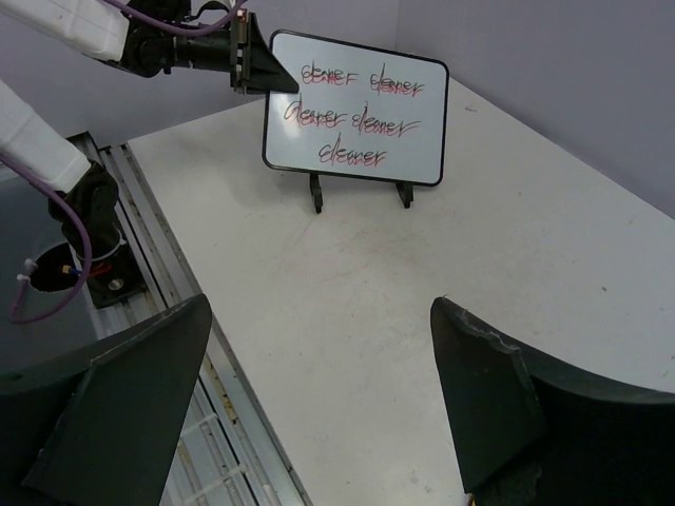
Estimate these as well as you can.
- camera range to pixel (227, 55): 0.56 m
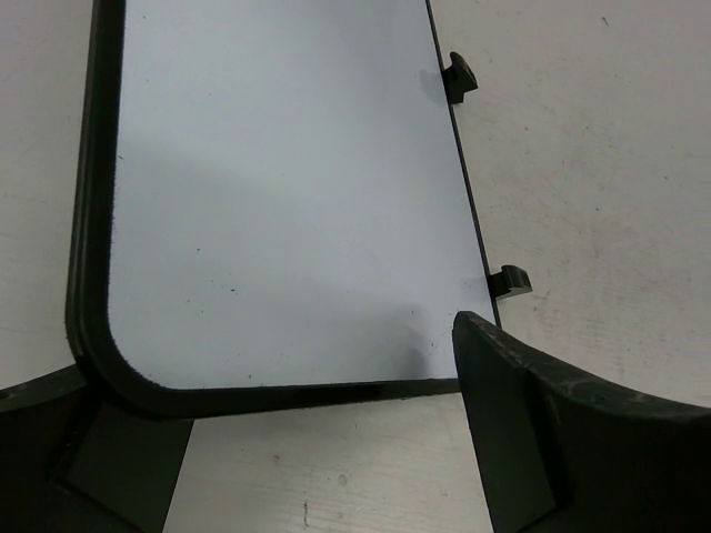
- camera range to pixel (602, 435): 0.06 m
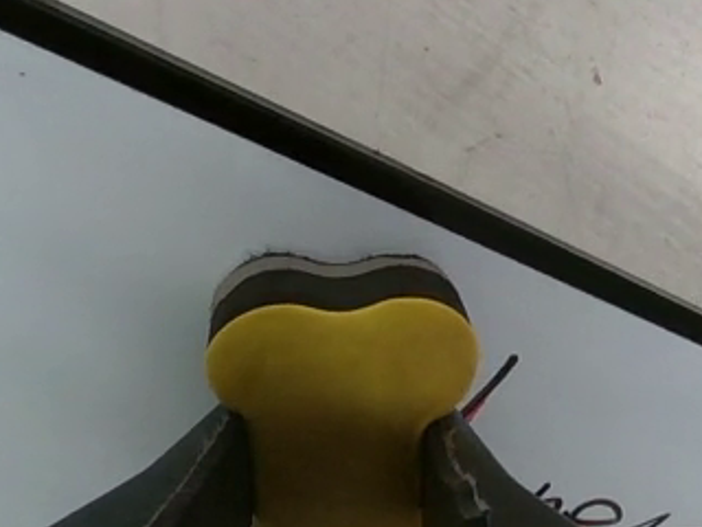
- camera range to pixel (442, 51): 0.23 m
